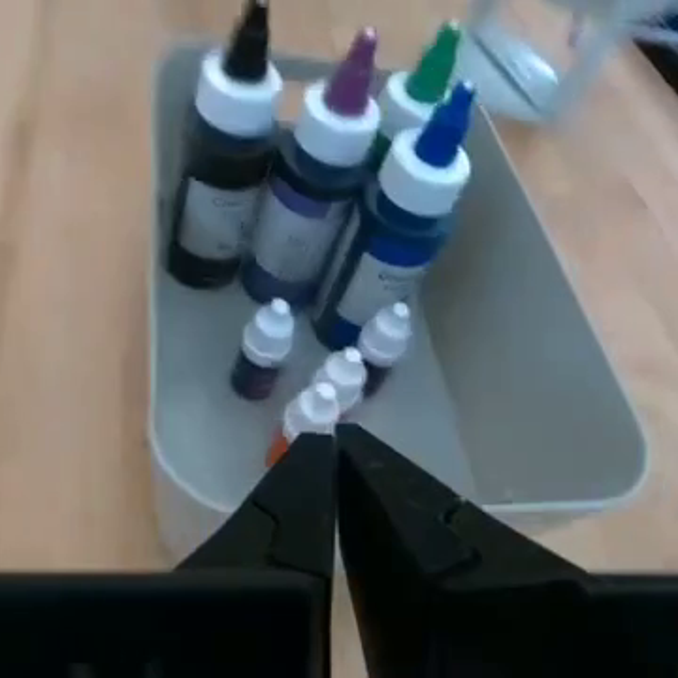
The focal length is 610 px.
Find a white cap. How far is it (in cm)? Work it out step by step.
Position in the image: (236, 104)
Edges: (198, 85), (278, 106)
Apparent size = √((278 − 198)² + (106 − 85)²) = 83 px
Real size ≈ 2.9 cm
Distance = focal length × real size ÷ apparent size = 610 × 2.9 ÷ 83 = 21.3 cm
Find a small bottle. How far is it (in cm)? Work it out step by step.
Position in the image: (264, 351)
Edges: (242, 343), (285, 355)
Apparent size = √((285 − 242)² + (355 − 343)²) = 45 px
Real size ≈ 1.7 cm
Distance = focal length × real size ÷ apparent size = 610 × 1.7 ÷ 45 = 23.0 cm
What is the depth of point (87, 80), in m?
0.343
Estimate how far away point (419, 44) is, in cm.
45.5
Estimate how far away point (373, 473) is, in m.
0.083
